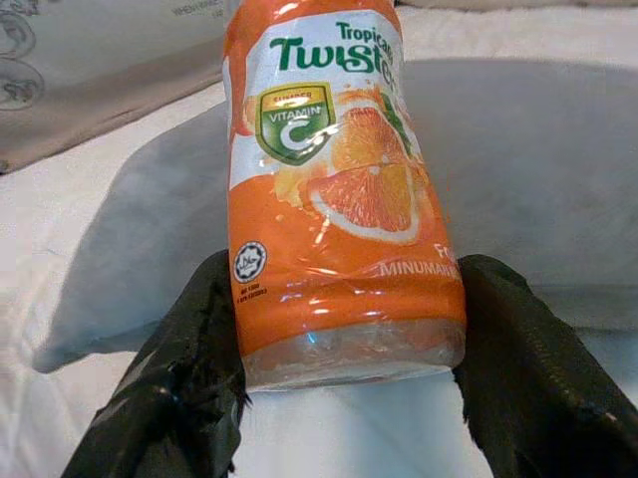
the spot at column 322, row 404 depth estimate = 23.8 centimetres
farther-by the spot at column 6, row 276 vs the spot at column 312, row 241 = 32.3 centimetres
sensor-to-spot at column 349, row 228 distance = 7.2 centimetres
estimated depth of the spot at column 420, row 226 = 7.7 centimetres
distance from camera to the spot at column 255, row 354 = 7.2 centimetres
